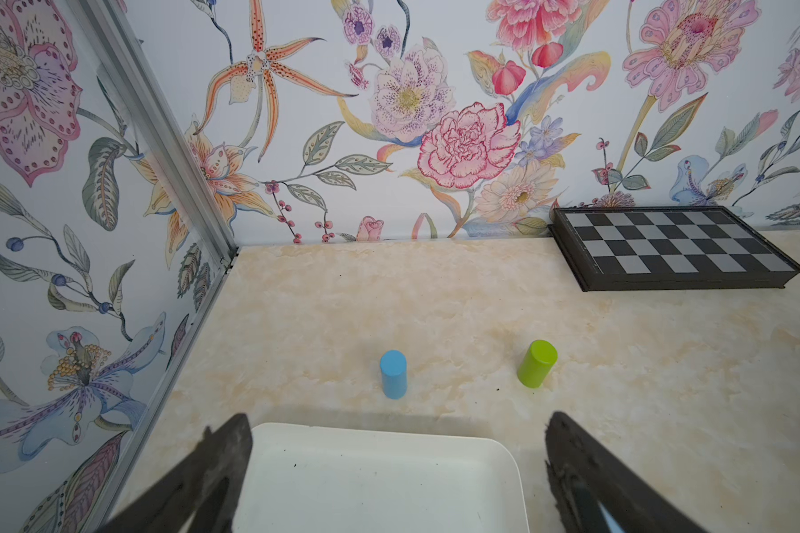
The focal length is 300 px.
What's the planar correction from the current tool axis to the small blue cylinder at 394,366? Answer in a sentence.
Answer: It's 0.7 cm to the left and 15.8 cm down in the gripper's frame.
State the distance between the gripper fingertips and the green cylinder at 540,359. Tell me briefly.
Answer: Close to 28.8 cm.
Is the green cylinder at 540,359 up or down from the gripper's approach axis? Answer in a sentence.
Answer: For pointing at the green cylinder at 540,359, the required vertical shift in gripper coordinates is down.
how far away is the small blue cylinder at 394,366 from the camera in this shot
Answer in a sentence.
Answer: I'd estimate 33.0 cm.
